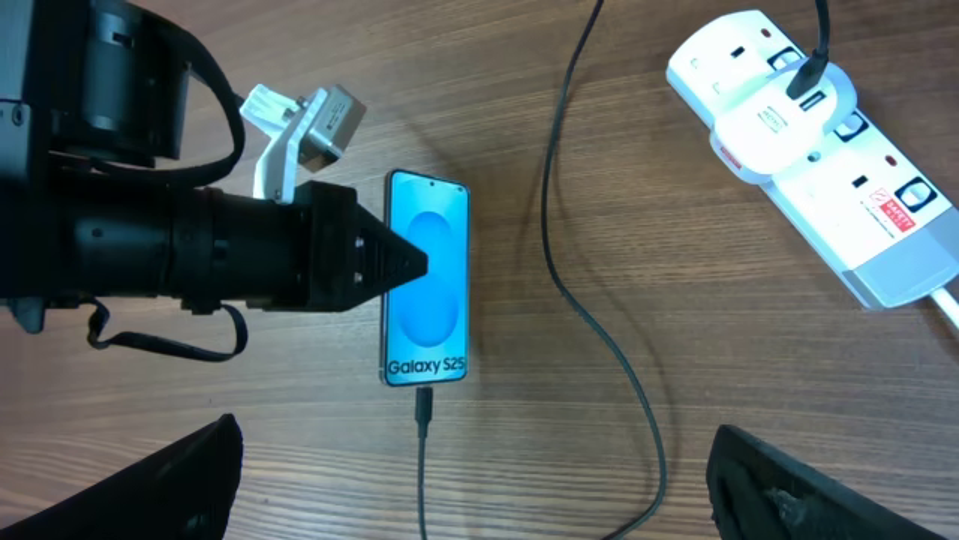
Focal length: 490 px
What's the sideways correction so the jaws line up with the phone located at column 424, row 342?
left: 36 millimetres
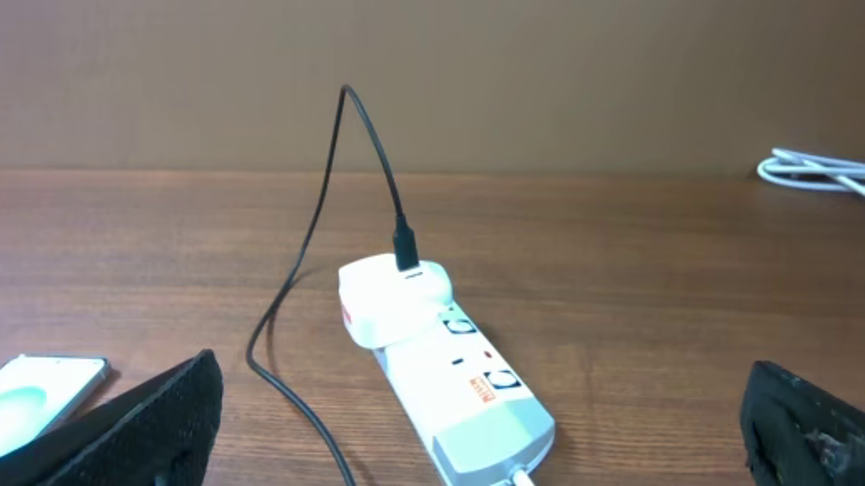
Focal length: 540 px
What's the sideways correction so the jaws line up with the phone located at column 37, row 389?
left: 272 millimetres
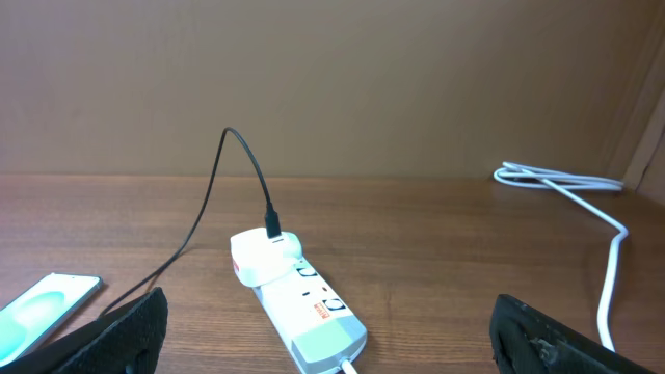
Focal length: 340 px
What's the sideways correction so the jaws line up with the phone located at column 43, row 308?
left: 283 millimetres
